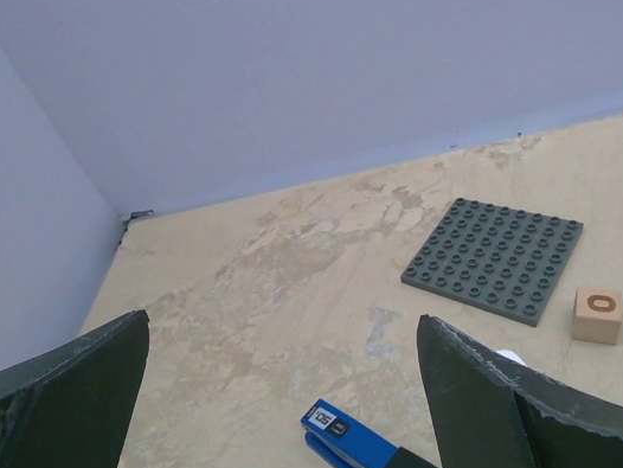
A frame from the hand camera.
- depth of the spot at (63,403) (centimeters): 9
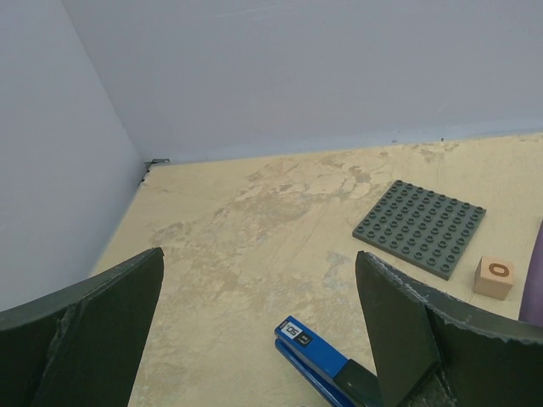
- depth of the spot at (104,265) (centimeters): 48
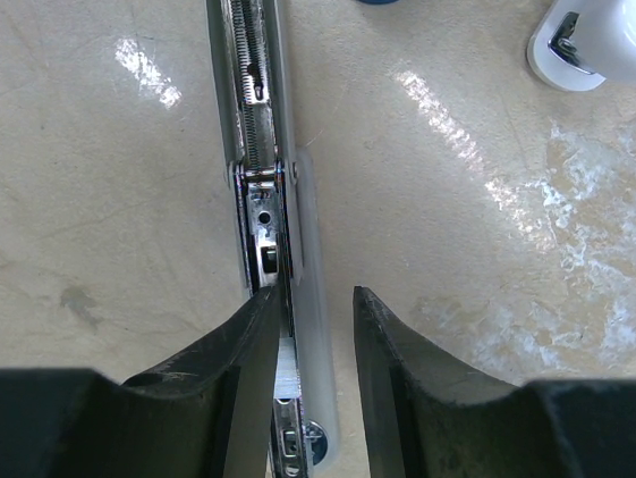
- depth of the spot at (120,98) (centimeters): 17
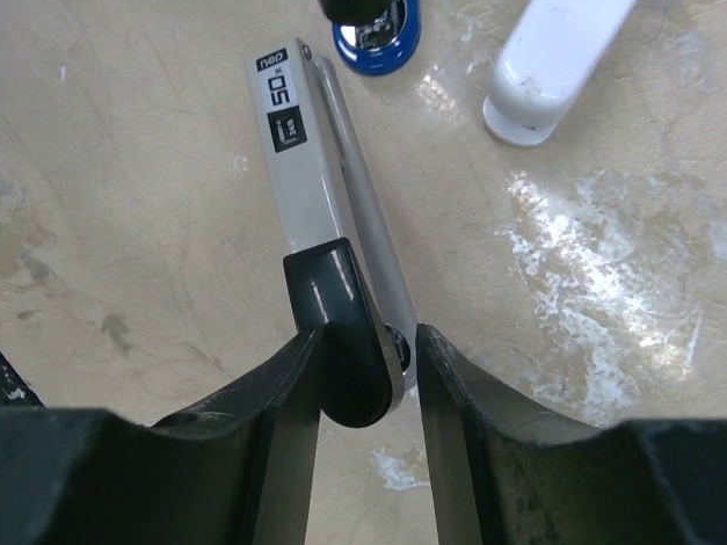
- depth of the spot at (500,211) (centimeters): 19
